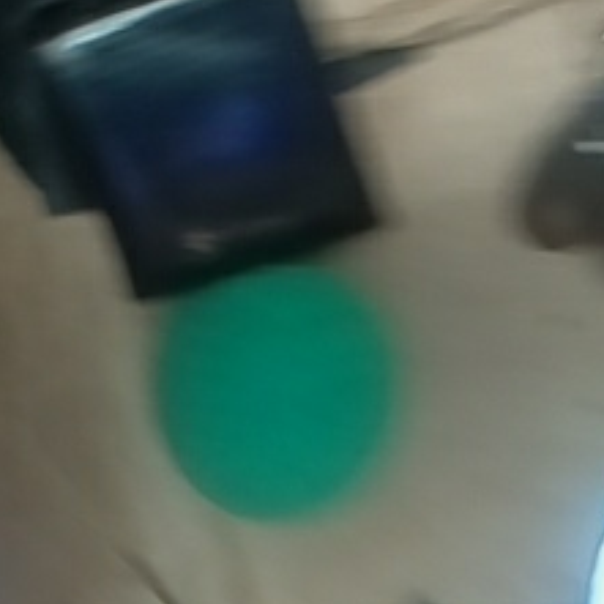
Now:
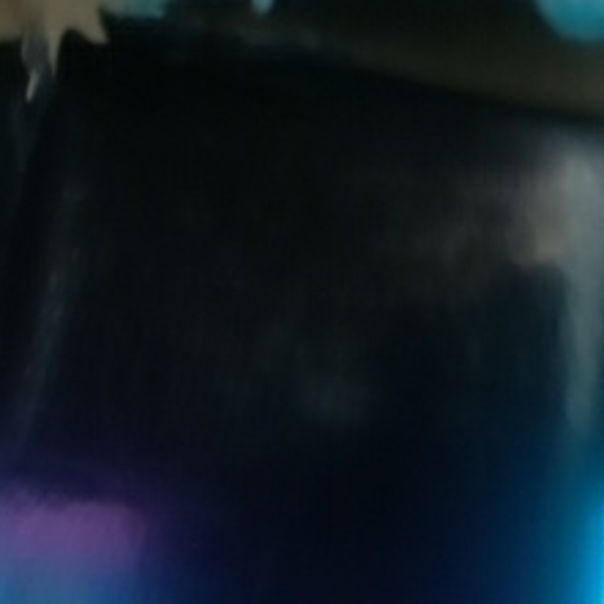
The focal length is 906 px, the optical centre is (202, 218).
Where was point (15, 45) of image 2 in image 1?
out of view
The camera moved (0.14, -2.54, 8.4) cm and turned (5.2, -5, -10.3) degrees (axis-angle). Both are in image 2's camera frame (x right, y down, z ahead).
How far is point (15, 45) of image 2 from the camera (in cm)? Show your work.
Same point in image 1: out of view, so can't triangulate
Depth ≈ 9.1 cm
